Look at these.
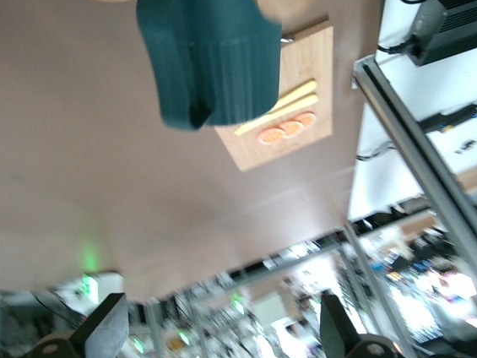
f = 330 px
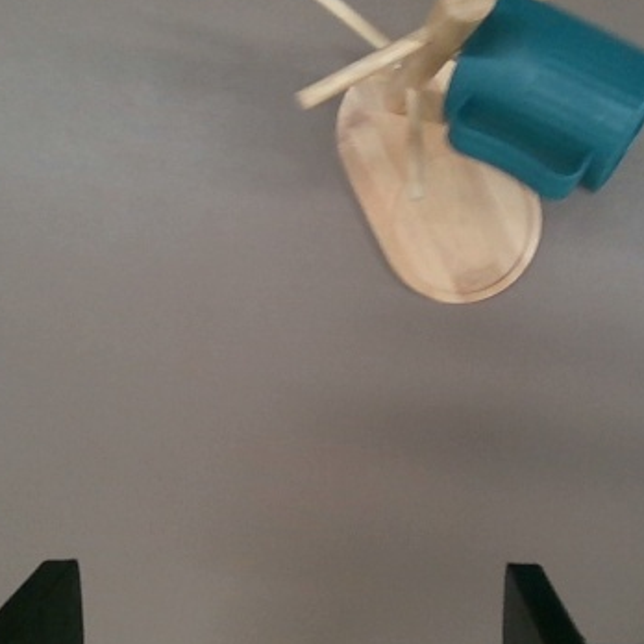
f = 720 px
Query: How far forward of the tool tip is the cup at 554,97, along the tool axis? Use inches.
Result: 7.8
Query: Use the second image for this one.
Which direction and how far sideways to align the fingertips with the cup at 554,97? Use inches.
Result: right 4.5
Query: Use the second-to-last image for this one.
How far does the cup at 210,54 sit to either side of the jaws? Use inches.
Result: left 0.3
